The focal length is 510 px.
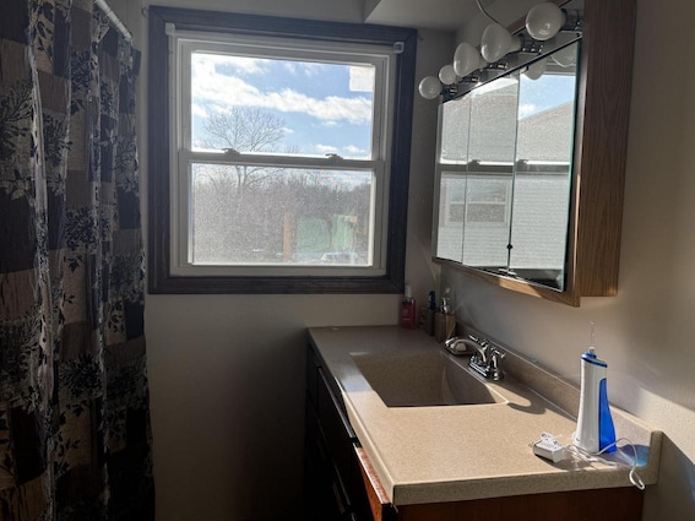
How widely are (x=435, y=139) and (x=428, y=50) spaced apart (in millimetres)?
366

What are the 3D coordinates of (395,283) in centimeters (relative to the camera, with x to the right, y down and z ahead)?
(21, 10, 223)

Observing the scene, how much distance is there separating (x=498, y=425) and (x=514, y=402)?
18cm

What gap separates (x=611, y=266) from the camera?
4.05 feet

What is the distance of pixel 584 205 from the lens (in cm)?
123

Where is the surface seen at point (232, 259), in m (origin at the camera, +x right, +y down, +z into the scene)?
(-0.48, -0.01, 2.13)

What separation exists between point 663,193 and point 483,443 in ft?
2.21

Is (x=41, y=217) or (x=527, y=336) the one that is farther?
(x=527, y=336)

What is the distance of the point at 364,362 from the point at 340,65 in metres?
1.22

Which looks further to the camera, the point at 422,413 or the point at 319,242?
the point at 319,242

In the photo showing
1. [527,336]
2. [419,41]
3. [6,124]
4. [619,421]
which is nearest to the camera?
[6,124]

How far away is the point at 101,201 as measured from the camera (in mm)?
1527

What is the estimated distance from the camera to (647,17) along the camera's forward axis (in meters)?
1.16

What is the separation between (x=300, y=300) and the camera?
2165 mm

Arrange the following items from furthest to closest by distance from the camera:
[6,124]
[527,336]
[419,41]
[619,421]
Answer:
[419,41]
[527,336]
[619,421]
[6,124]

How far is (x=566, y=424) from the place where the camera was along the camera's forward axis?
51.2 inches

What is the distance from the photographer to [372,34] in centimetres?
207

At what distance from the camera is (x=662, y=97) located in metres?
1.13

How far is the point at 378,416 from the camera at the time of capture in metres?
1.30

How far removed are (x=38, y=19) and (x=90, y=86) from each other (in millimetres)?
242

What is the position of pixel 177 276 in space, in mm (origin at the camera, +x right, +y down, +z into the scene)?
(-691, 65, 2067)

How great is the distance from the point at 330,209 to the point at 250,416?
3.11ft

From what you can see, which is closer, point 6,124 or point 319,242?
point 6,124
